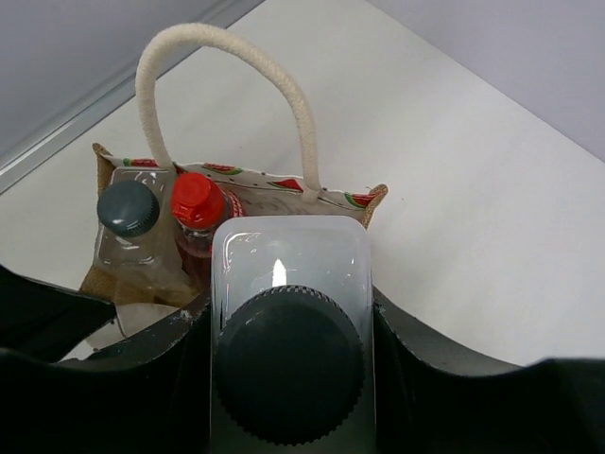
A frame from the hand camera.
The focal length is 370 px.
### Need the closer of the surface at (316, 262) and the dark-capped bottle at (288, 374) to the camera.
The dark-capped bottle at (288, 374), by the look of it.

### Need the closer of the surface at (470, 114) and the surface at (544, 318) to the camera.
The surface at (544, 318), by the look of it.

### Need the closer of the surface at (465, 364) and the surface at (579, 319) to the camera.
The surface at (465, 364), by the look of it.

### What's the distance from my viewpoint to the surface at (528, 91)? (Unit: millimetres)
I'd estimate 437 millimetres.

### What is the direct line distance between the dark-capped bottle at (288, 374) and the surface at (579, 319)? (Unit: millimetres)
My estimate is 414 millimetres.

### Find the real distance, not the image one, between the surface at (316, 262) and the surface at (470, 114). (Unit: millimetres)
Approximately 435 millimetres.

